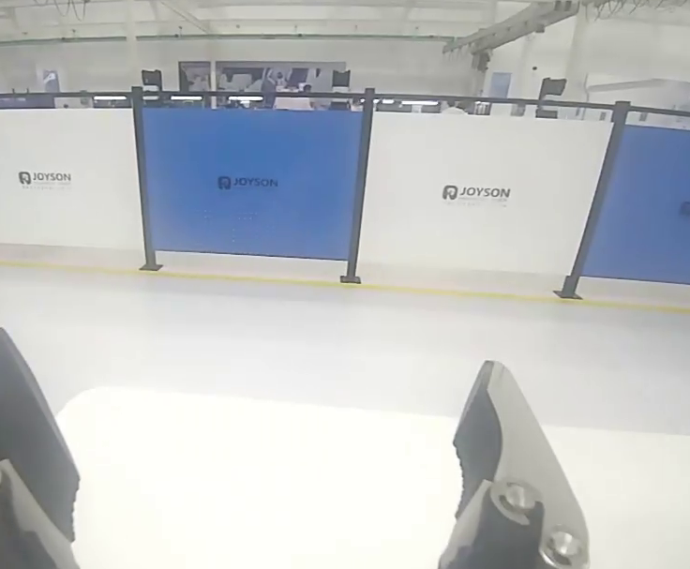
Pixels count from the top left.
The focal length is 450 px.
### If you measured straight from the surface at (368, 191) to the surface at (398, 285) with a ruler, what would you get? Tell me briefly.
About 0.70 m.

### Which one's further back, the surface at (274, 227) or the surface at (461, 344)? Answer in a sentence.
The farther one is the surface at (274, 227).

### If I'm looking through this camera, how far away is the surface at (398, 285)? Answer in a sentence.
The surface at (398, 285) sits about 3.39 m away.

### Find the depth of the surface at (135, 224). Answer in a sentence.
Its depth is about 3.20 m.

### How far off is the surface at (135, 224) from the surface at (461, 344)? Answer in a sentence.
It's about 2.39 m.

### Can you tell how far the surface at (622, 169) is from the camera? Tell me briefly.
Around 3.17 m.

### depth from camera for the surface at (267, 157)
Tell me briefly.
3.08 m from the camera.

